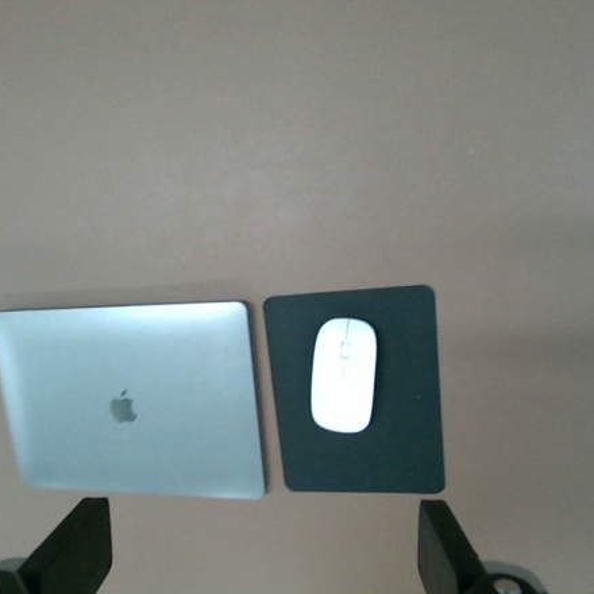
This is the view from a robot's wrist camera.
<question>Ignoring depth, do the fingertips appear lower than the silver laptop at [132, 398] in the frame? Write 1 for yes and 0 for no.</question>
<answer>1.</answer>
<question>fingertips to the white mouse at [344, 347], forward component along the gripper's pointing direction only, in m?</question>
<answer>0.332m.</answer>
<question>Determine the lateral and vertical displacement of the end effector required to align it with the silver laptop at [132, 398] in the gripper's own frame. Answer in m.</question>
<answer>Left 0.166m and down 0.046m.</answer>
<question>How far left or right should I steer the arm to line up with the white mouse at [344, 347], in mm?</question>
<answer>Right 55mm.</answer>
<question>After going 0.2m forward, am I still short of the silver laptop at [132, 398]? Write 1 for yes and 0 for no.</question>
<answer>1</answer>
